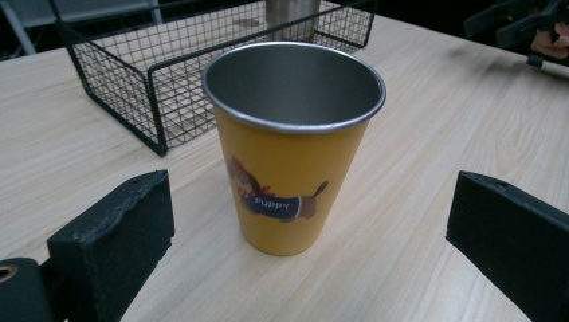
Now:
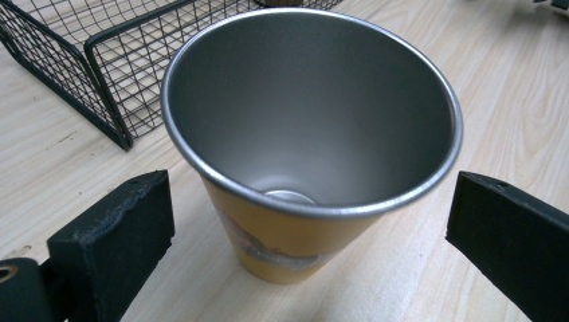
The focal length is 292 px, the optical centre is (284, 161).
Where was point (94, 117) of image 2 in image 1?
[140, 132]
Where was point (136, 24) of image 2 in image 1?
[182, 60]
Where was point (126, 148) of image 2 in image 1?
[162, 155]
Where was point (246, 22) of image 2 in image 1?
[255, 48]
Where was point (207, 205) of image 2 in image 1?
[221, 198]
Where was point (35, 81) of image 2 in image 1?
[98, 108]
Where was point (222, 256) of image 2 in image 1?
[229, 234]
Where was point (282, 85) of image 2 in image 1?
[280, 95]
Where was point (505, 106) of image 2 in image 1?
[481, 136]
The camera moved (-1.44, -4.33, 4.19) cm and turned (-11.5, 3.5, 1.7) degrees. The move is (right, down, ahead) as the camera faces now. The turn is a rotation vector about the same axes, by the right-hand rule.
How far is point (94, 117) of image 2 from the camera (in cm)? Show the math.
In image 1: (140, 132)
Lens distortion: small
Corrected for the turn = (140, 132) rotated by (11.5, -3.5, -1.7) degrees = (109, 74)
Parallax in y = 74 - 117 = -43 px
Pixels from centre = 74 - 161 = -87 px
Depth = (focal length * move down - pixels from centre * move ahead) / parallax = (292 * (-4.33) - (-87) * 4.19) / (-43) = (-1264.36 - (-364.53)) / (-43) = -899.83 / (-43) = 20.9 cm
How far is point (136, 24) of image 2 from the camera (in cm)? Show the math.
In image 1: (182, 60)
Lens distortion: small
Corrected for the turn = (182, 60) rotated by (11.5, -3.5, -1.7) degrees = (146, -11)
Parallax in y = -11 - 24 = -35 px
Pixels from centre = -11 - 161 = -172 px
Depth = (focal length * move down - pixels from centre * move ahead) / parallax = (292 * (-4.33) - (-172) * 4.19) / (-35) = (-1264.36 - (-720.68)) / (-35) = -543.68 / (-35) = 15.5 cm
